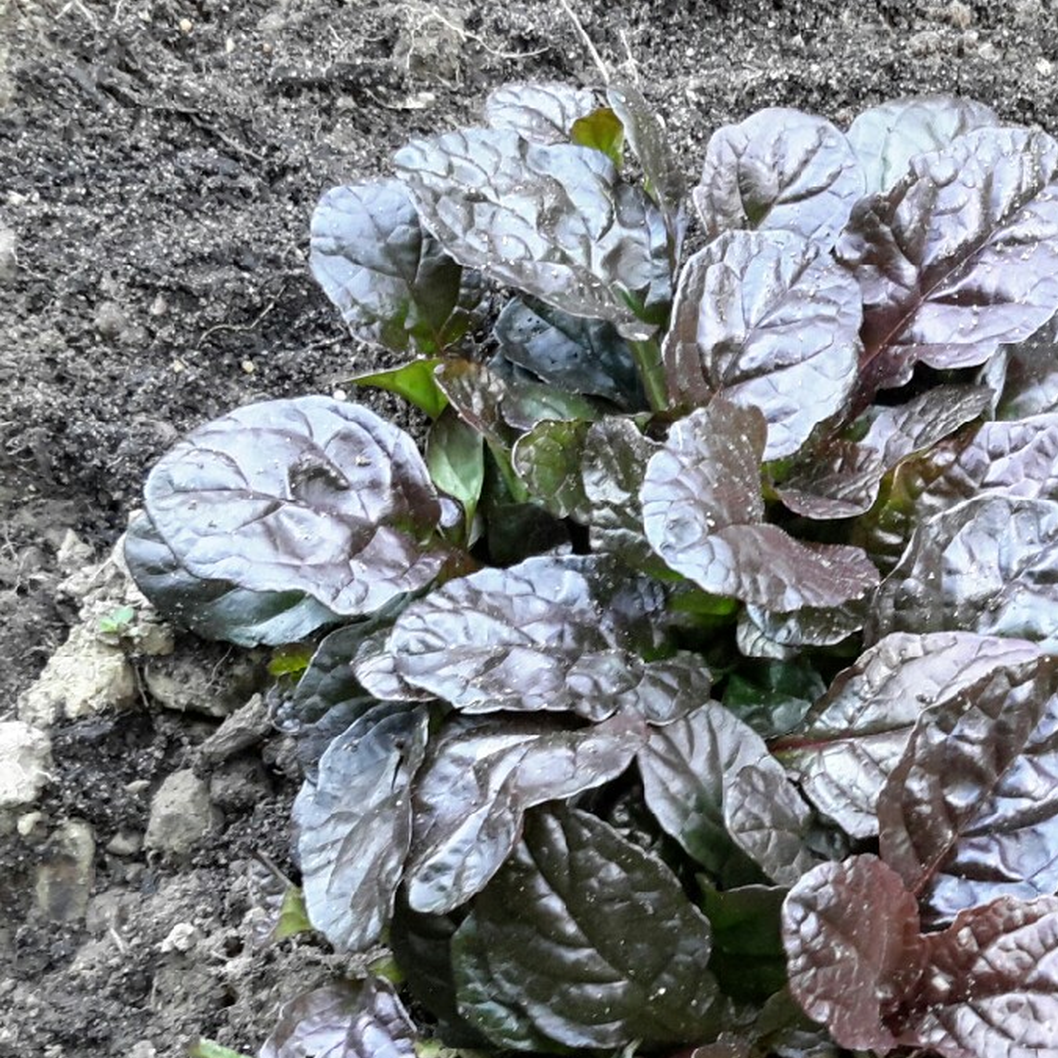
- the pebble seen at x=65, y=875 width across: 1.3cm.
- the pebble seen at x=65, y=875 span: 2.4cm.
